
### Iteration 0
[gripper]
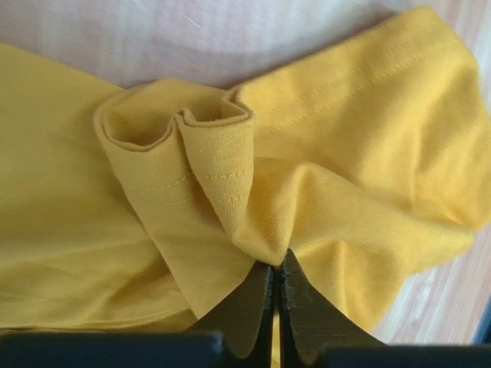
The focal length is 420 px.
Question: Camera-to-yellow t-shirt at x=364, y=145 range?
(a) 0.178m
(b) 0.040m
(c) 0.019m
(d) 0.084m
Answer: a

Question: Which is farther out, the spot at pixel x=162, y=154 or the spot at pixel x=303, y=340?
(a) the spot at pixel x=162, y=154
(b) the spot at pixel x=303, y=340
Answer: a


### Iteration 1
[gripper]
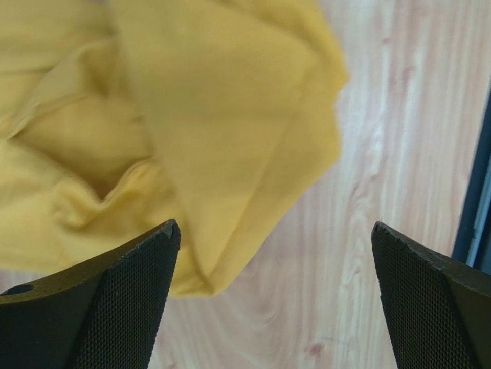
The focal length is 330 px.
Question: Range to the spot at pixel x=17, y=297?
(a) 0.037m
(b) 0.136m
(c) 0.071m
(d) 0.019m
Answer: c

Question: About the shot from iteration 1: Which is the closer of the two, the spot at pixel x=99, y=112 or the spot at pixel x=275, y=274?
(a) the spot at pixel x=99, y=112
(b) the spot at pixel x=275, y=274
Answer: a

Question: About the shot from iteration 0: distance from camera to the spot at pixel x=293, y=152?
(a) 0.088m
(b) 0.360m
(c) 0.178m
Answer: c


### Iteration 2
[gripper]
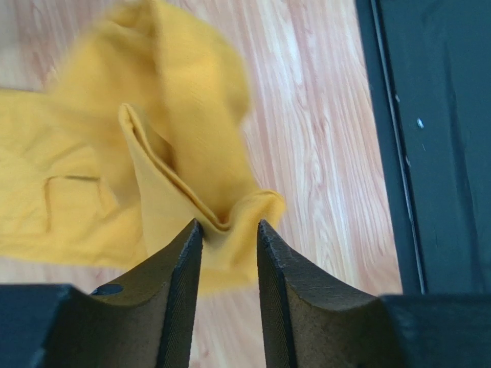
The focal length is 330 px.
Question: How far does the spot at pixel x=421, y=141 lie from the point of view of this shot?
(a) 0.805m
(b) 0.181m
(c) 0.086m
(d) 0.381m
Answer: d

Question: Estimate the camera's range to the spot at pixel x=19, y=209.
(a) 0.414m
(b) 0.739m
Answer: a

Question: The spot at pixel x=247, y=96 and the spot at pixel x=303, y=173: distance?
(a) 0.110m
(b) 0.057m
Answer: a


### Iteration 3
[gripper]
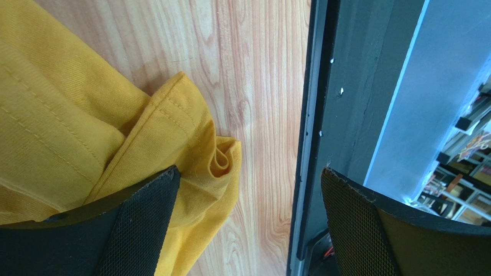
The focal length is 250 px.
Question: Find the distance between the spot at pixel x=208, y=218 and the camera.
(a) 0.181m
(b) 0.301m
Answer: a

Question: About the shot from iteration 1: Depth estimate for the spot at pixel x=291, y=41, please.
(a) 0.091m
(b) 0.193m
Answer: b


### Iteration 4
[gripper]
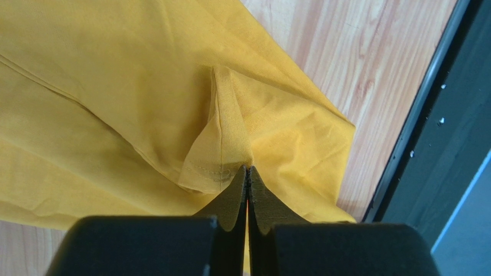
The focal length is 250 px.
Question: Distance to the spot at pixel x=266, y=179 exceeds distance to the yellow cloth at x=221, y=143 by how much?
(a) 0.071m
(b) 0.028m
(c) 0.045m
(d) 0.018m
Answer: c

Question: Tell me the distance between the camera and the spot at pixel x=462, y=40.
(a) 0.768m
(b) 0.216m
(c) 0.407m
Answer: b

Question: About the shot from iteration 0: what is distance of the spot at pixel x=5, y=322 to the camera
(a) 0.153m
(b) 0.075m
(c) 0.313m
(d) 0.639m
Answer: a

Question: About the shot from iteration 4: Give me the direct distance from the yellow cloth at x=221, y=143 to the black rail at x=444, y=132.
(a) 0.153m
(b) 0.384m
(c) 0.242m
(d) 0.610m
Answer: c

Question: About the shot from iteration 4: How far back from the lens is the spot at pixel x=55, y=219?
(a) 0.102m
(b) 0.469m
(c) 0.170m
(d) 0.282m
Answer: c

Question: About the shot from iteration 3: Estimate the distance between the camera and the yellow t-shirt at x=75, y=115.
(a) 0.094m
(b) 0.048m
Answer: a

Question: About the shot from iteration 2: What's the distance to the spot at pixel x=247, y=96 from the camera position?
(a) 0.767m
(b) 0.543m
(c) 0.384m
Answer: c

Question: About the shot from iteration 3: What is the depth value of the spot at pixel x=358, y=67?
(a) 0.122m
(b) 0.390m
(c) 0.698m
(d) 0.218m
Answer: d

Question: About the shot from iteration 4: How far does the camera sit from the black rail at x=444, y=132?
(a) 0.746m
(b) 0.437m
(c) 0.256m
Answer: c

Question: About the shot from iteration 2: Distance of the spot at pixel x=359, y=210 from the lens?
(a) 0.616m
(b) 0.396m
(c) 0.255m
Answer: b

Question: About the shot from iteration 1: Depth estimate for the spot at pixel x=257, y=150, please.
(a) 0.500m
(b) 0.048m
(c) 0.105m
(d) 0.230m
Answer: d

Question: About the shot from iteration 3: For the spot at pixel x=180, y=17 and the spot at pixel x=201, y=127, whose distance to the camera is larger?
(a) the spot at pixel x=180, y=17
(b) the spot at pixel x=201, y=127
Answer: b

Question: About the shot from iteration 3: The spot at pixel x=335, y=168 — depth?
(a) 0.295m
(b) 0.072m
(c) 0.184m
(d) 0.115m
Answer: a

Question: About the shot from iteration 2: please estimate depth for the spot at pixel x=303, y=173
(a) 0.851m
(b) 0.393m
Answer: b

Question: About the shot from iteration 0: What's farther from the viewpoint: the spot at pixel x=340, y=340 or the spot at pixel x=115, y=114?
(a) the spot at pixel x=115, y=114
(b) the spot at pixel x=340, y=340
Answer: a

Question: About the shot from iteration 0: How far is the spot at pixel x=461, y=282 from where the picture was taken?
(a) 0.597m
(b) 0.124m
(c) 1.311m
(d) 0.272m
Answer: d

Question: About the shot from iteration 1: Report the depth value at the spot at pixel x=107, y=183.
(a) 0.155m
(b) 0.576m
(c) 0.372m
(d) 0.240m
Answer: d

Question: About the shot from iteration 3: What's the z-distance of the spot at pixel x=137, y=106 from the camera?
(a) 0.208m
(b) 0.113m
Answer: b

